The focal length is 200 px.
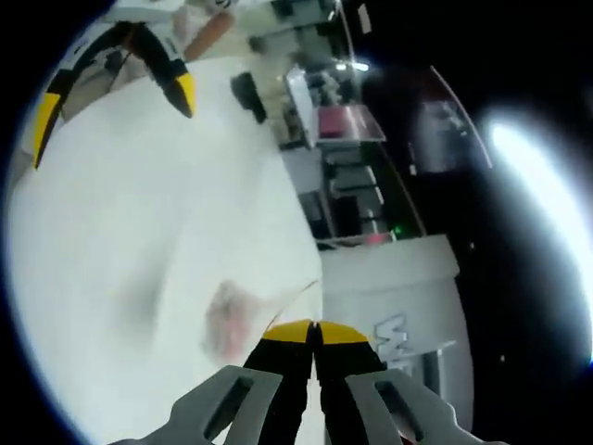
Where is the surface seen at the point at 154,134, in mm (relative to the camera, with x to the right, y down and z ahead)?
(-197, -121, 166)

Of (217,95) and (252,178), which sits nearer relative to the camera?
(217,95)

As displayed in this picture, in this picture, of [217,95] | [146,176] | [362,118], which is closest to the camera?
[146,176]

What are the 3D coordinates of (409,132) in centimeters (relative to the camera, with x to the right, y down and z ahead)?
(33.0, -32.9, 53.5)

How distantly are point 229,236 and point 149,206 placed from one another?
0.173 meters

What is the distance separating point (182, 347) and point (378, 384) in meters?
0.237

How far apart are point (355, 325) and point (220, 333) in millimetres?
2509

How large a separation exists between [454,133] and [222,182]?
0.736 m

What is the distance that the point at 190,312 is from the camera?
0.205m

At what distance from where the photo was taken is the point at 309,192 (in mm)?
2317

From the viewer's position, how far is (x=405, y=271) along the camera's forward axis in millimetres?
2453

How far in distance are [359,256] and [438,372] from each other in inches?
75.33

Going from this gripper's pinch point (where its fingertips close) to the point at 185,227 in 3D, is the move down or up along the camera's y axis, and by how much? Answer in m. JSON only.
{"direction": "up", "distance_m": 0.060}

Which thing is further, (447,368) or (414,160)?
(447,368)

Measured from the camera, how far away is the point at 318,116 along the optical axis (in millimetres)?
692

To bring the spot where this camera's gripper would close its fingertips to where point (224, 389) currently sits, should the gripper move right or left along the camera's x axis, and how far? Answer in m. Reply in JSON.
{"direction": "left", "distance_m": 0.039}

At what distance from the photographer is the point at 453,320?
202.5cm

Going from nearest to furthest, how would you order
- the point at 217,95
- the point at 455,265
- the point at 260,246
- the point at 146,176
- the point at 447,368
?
the point at 146,176 → the point at 217,95 → the point at 260,246 → the point at 447,368 → the point at 455,265

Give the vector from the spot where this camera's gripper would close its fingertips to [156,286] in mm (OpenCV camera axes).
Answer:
(-183, 6, 35)

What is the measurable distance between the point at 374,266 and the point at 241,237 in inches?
98.44

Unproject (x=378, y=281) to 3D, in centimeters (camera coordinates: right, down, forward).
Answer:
(92.0, 68.0, 247.8)

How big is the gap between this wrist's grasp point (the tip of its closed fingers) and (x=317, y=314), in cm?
92.3

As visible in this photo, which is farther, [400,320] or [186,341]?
[400,320]

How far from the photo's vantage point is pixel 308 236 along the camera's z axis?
99.4 cm

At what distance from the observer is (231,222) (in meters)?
0.345

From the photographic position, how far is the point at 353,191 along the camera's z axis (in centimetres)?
408.5

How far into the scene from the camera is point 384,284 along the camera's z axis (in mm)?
2441
